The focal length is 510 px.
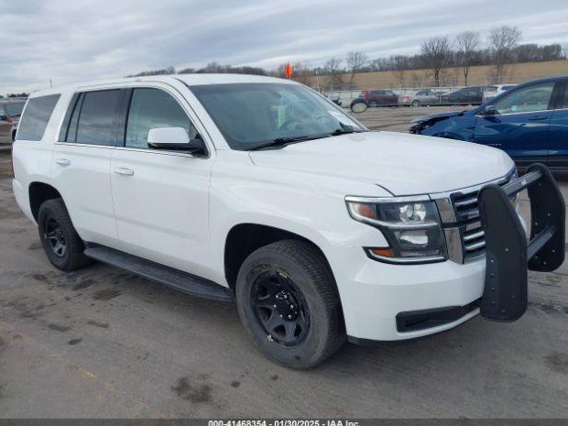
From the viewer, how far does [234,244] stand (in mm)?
3558

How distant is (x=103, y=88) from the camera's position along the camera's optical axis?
4702 millimetres

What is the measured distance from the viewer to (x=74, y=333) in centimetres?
404

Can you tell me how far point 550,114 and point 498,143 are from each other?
887 millimetres

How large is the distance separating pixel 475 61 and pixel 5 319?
277 feet

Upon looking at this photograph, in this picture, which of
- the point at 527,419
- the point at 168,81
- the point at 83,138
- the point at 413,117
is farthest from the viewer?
the point at 413,117

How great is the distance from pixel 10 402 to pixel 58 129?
286 cm

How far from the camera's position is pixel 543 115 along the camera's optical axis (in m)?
8.14

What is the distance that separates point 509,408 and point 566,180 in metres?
7.39

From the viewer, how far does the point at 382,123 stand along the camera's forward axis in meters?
22.3

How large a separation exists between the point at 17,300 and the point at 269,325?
272 cm

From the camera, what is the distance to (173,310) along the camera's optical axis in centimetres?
441

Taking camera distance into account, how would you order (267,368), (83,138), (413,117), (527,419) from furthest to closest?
(413,117) → (83,138) → (267,368) → (527,419)

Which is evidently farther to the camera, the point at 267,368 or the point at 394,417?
the point at 267,368

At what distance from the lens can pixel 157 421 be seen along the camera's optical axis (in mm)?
2915

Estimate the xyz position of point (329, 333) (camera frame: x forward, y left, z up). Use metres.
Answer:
(3.03, -0.27, -0.71)

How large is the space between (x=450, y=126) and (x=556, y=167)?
75.1 inches

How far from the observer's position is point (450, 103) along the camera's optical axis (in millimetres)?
37034

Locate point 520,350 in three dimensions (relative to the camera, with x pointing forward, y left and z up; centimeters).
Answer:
(345, -161, -93)

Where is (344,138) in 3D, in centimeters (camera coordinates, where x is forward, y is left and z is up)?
(391, -47, 57)

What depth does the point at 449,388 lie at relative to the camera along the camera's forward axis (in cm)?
308

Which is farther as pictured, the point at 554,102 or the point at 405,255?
the point at 554,102

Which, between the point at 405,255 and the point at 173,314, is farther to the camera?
the point at 173,314
